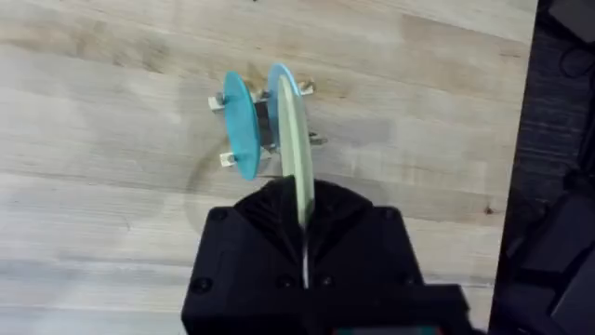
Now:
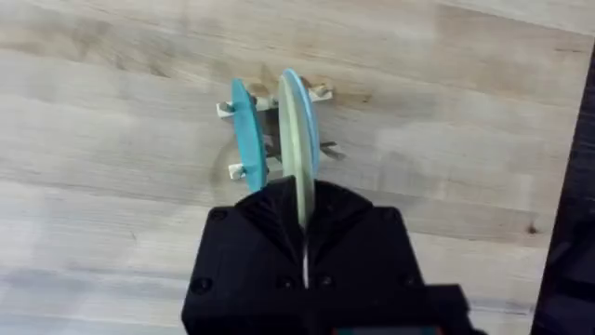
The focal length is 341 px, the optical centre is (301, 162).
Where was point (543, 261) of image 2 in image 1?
[499, 238]
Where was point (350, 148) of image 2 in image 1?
[329, 138]
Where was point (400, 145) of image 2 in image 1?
[373, 136]
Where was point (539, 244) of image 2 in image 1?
[495, 223]
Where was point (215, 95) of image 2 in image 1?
[205, 89]
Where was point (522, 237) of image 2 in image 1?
[481, 218]
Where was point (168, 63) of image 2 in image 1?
[162, 60]
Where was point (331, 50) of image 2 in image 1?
[311, 51]
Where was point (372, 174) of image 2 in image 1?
[350, 162]
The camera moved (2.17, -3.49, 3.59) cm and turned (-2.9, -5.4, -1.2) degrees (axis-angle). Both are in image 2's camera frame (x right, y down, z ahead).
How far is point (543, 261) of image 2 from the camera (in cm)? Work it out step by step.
Same point in image 1: (499, 238)
Lens distortion: small
Without the rotation = (499, 238) rotated by (2.9, 5.4, 1.2) degrees = (541, 229)
Parallax in y = 229 - 261 = -32 px
Pixels from centre = 229 - 162 = 67 px
Depth = (focal length * move down - pixels from centre * move ahead) / parallax = (341 * (-3.49) - 67 * 3.59) / (-32) = (-1190.09 - 240.53) / (-32) = -1430.62 / (-32) = 44.7 cm
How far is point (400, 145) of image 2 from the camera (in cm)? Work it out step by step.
Same point in image 1: (373, 136)
Lens distortion: small
Without the rotation = (373, 136) rotated by (2.9, 5.4, 1.2) degrees = (409, 120)
Parallax in y = 120 - 145 = -25 px
Pixels from centre = 120 - 162 = -42 px
Depth = (focal length * move down - pixels from centre * move ahead) / parallax = (341 * (-3.49) - (-42) * 3.59) / (-25) = (-1190.09 - (-150.78)) / (-25) = -1039.31 / (-25) = 41.6 cm
